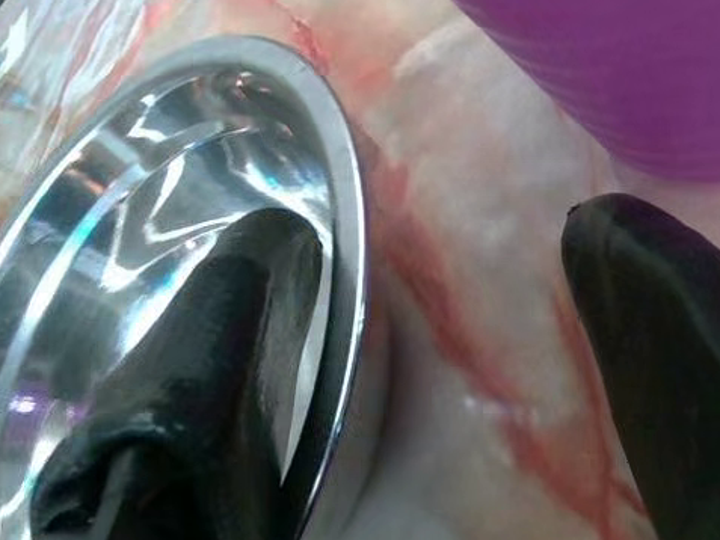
the spot at (631, 11) distance from viewpoint = 6.2 centimeters
the spot at (171, 148) distance from viewpoint = 17.4 centimeters
the spot at (165, 178) distance from viewpoint = 17.8 centimeters
